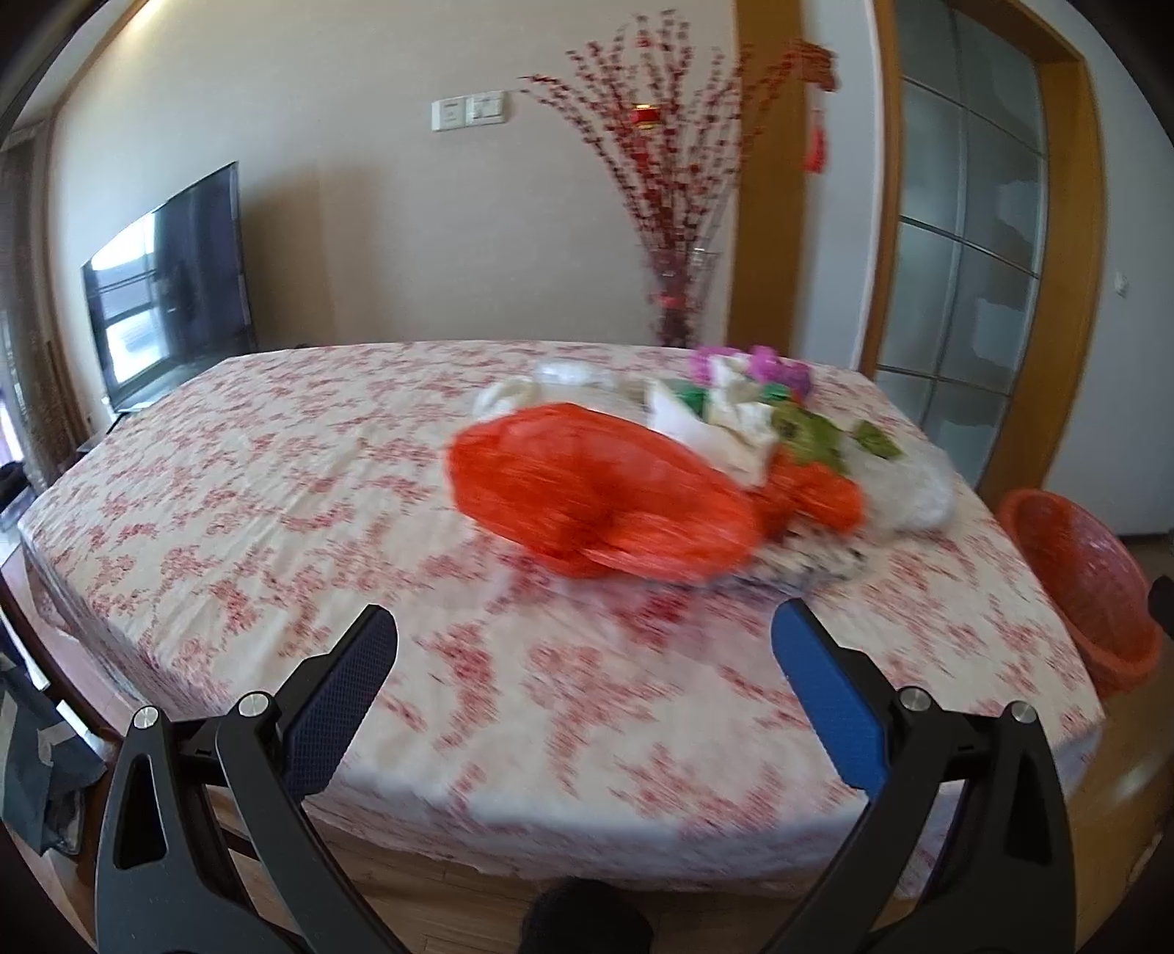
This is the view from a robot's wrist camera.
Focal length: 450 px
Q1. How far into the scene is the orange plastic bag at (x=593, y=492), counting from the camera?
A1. Its depth is about 9.5 inches.

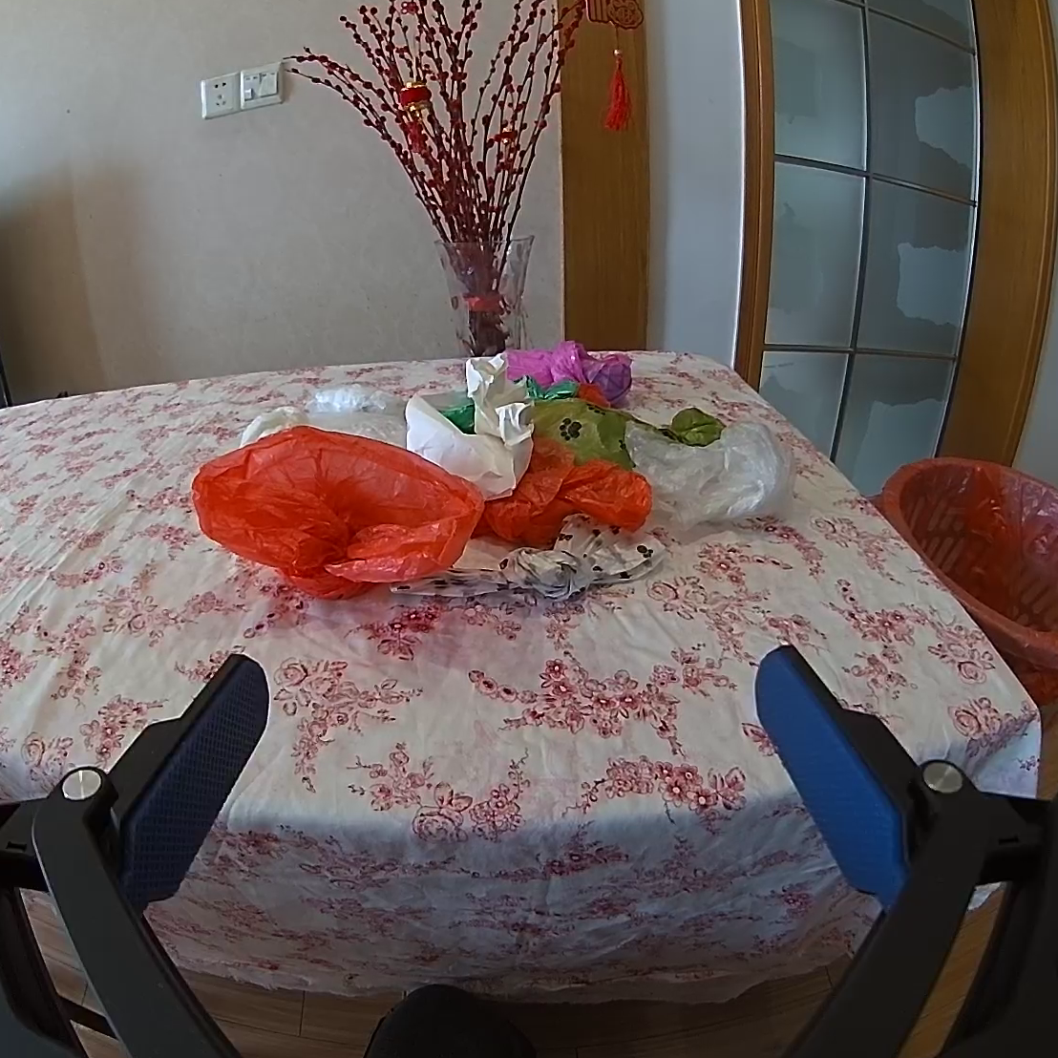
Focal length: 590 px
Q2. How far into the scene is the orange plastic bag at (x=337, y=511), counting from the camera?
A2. Its depth is about 12.2 inches.

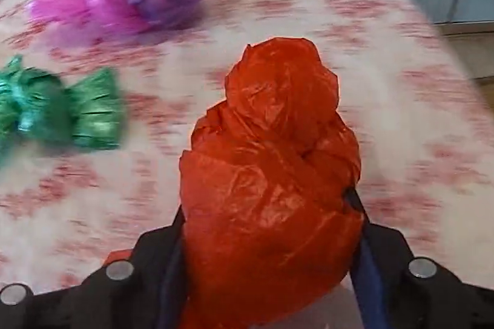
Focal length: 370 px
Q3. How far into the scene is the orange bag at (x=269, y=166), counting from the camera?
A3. Its depth is about 3.8 inches.

